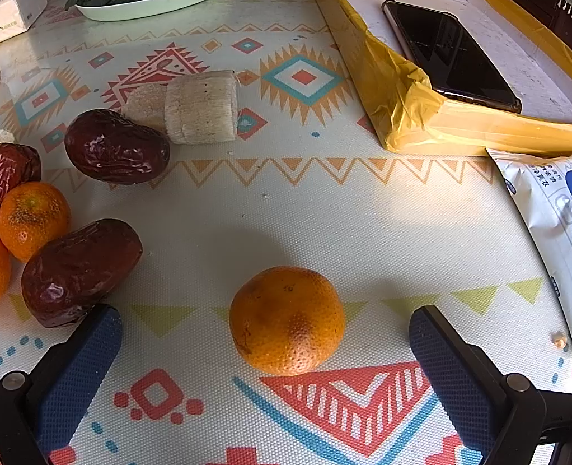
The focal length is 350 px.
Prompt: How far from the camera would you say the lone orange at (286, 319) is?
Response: roughly 0.088 m

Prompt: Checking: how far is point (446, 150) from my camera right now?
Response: roughly 0.161 m

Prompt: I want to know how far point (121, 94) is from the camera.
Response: roughly 0.185 m

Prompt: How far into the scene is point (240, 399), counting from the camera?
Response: roughly 0.103 m

